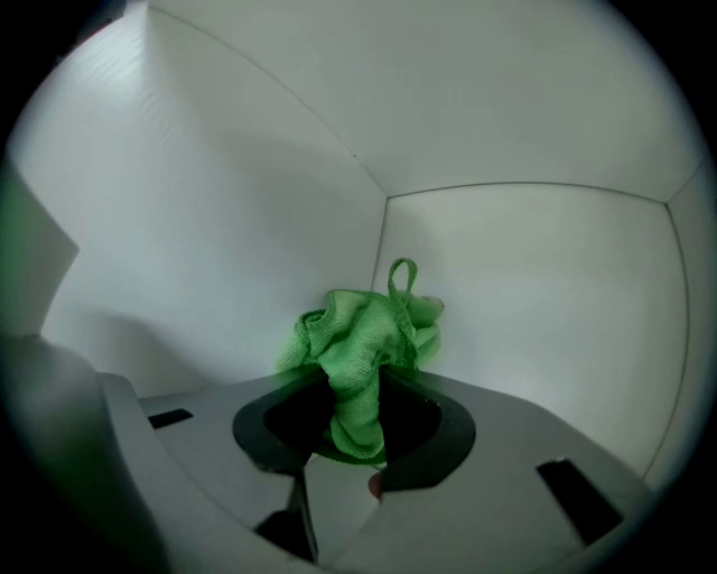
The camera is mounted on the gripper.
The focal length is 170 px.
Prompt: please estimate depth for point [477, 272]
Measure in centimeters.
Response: Approximately 11.0 cm

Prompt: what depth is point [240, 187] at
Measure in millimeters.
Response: Approximately 66 mm

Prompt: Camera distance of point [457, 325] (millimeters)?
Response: Approximately 111 mm

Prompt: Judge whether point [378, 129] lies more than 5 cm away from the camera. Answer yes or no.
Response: Yes

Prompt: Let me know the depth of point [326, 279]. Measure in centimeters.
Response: Approximately 11.7 cm

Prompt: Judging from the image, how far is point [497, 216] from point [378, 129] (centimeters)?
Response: Approximately 10.9 cm

